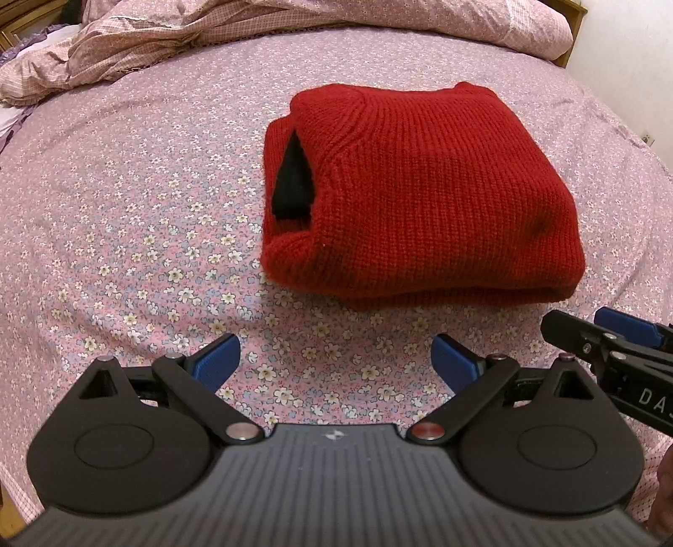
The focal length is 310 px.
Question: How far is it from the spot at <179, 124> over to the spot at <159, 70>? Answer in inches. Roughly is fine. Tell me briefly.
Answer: ~11 inches

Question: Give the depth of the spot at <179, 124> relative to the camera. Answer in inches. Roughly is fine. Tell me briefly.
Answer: Depth: 13 inches.

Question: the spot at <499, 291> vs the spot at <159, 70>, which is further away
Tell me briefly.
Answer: Looks like the spot at <159, 70>.

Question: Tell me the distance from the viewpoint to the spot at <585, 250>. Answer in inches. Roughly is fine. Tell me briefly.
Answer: About 9 inches from the camera.

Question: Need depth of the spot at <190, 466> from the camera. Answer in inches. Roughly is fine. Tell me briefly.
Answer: Roughly 2 inches.

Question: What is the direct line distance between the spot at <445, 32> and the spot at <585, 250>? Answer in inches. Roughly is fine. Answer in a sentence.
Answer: The distance is about 26 inches.

